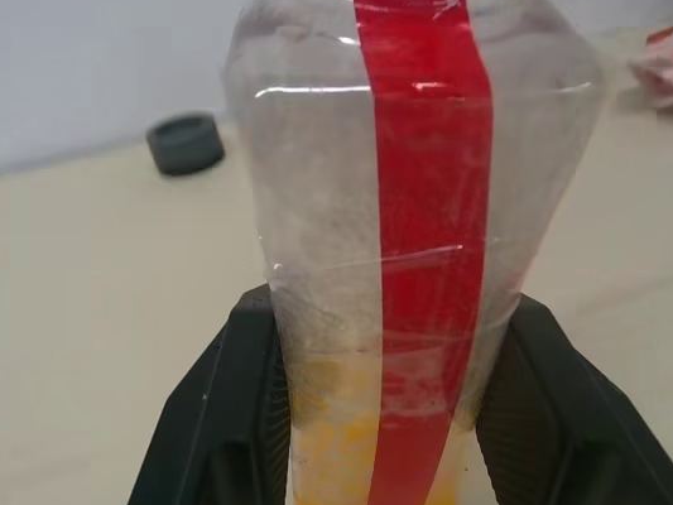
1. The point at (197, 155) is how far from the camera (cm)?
It's 44.8 centimeters away.
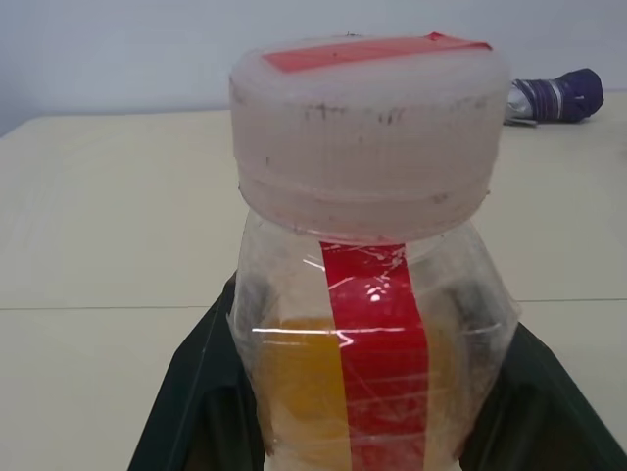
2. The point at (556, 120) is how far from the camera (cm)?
It's 45.1 centimeters away.
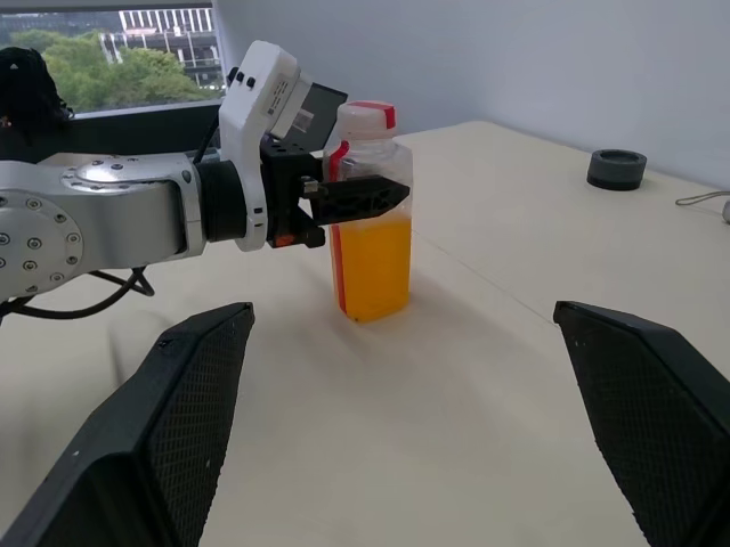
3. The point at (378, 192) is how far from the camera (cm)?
It's 30.0 centimeters away.
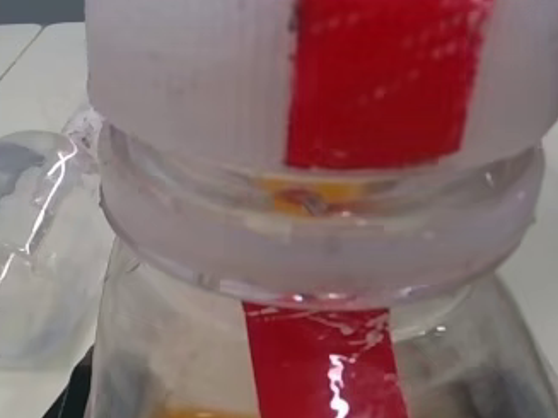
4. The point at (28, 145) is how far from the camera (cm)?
It's 28.2 centimeters away.
